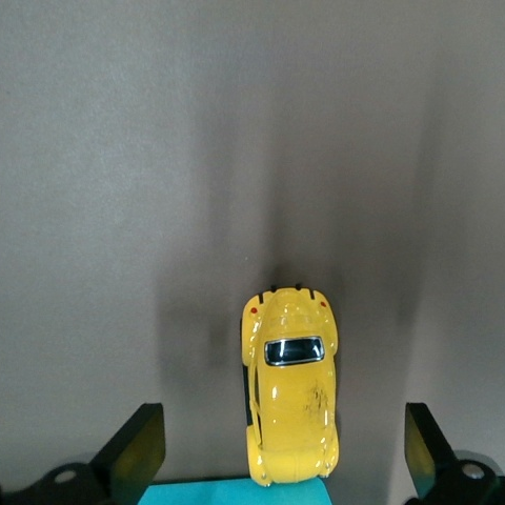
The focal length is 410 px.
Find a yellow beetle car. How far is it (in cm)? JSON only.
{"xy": [288, 326], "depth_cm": 18.4}
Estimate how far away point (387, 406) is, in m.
0.231
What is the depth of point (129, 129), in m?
0.172
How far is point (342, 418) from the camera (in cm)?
22.8
